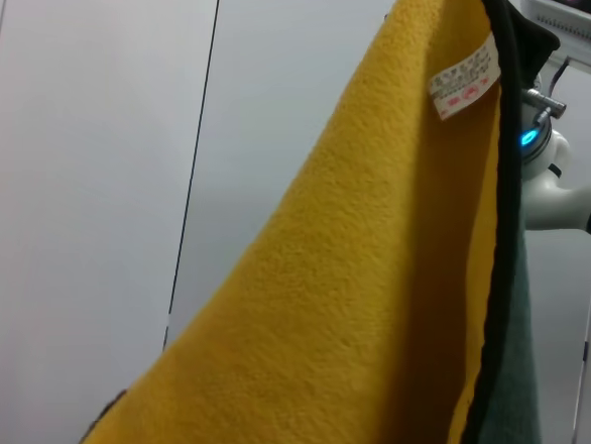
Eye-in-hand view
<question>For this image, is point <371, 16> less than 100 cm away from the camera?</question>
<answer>Yes.</answer>
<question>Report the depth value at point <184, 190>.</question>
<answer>Somewhere near 84.4 cm.</answer>
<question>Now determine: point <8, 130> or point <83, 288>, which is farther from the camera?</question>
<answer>Point <83, 288> is the more distant one.</answer>
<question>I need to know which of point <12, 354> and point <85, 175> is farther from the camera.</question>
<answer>I'd go with point <85, 175>.</answer>
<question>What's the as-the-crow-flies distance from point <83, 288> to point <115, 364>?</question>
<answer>Best guess: 12.7 cm.</answer>
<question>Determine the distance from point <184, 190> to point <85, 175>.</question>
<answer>About 22.5 cm apart.</answer>
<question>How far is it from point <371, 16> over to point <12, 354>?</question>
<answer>I'd say 61.4 cm.</answer>
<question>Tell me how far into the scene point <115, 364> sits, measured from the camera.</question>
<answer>Its depth is about 71.7 cm.</answer>
